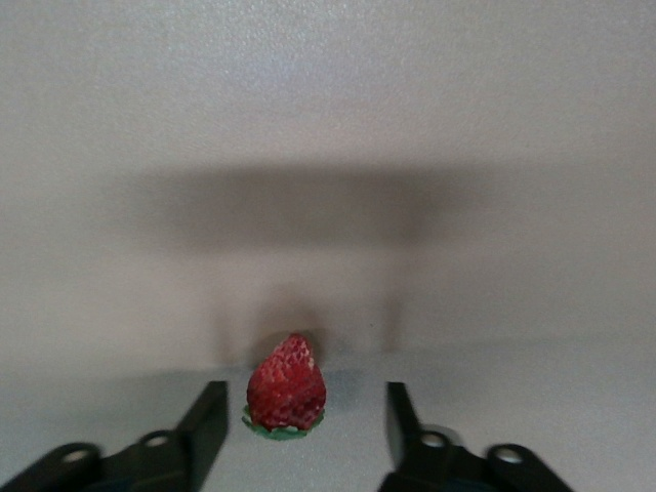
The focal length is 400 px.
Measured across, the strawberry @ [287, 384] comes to 2.7 cm.
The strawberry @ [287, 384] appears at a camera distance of 13.7 cm.
